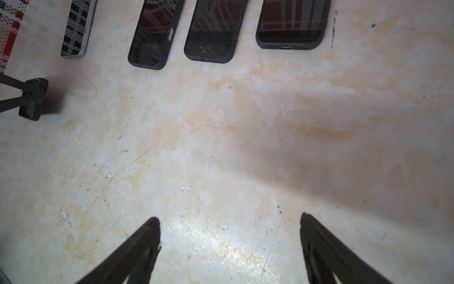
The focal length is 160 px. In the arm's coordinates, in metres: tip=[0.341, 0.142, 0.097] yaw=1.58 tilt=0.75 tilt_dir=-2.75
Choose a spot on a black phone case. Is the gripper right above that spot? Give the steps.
Black phone case: at (267, 45)
Spot straight below the gripper: (253, 205)
Gap right in the image ~ 0.025 m
Gap up in the image ~ 0.168 m
Image right, in the arm's axes = (cos(yaw), sin(yaw)) = (cos(1.58), sin(1.58)) = (-0.009, 1.000)
Image up, in the arm's axes = (-sin(yaw), cos(yaw)) = (-1.000, -0.009)
Move = gap right * image right + gap up * image up = 0.025 * (-0.009, 1.000) + 0.168 * (-1.000, -0.009) = (-0.168, 0.023) m
Target = tip + move = (0.341, 0.142) + (-0.168, 0.023) = (0.173, 0.165) m
Length of the move = sqrt((-0.168)**2 + 0.023**2) = 0.170 m
Lined up (within 0.02 m)? 0.170 >= 0.02, so no
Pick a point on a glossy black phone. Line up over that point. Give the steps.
Glossy black phone: at (161, 12)
Spot straight below the gripper: (253, 205)
Gap right in the image ~ -0.131 m
Gap up in the image ~ 0.262 m
Image right, in the arm's axes = (cos(yaw), sin(yaw)) = (cos(1.58), sin(1.58)) = (-0.009, 1.000)
Image up, in the arm's axes = (-sin(yaw), cos(yaw)) = (-1.000, -0.009)
Move = gap right * image right + gap up * image up = -0.131 * (-0.009, 1.000) + 0.262 * (-1.000, -0.009) = (-0.261, -0.133) m
Target = tip + move = (0.341, 0.142) + (-0.261, -0.133) = (0.080, 0.009) m
Length of the move = sqrt((-0.261)**2 + (-0.133)**2) = 0.293 m
Lined up already (within 0.02 m)? 0.293 >= 0.02, so no
